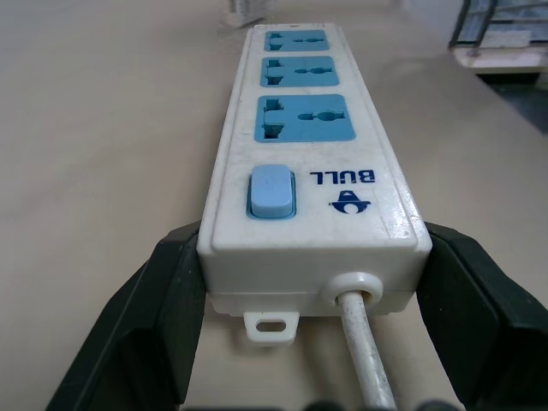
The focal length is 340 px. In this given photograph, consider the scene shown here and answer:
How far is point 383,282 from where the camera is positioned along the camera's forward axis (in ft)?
0.283

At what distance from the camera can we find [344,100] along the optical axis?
5.05 inches

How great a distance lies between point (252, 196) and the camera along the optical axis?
8.6 cm

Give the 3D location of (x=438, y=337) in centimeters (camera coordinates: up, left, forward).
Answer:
(-3.1, -3.8, 7.8)

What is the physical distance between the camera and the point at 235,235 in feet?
0.266

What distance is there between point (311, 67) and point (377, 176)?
0.078 metres

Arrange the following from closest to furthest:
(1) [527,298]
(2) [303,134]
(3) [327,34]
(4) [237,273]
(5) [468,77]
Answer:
(1) [527,298] → (4) [237,273] → (2) [303,134] → (3) [327,34] → (5) [468,77]

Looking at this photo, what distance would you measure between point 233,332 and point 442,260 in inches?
2.59

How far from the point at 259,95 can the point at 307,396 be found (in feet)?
0.349

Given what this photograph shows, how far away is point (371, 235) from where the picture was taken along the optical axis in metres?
0.081

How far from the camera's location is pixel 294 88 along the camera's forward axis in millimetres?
137

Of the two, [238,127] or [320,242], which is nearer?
[320,242]

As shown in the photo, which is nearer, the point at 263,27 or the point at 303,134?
the point at 303,134

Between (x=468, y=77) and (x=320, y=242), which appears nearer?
(x=320, y=242)

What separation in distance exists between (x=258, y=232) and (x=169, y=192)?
8.2cm

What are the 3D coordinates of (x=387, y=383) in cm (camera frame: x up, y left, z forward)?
(-4.0, -2.5, 7.5)

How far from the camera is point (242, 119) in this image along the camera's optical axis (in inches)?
4.79

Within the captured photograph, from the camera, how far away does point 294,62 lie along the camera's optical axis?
0.506 feet

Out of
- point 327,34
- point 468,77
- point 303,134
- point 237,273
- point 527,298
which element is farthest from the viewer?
point 468,77

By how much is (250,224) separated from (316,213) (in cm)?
1.7

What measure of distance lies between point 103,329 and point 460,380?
0.072m

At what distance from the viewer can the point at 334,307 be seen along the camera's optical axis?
92 mm

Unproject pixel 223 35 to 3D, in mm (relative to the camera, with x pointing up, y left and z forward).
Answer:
(149, 44, 291)
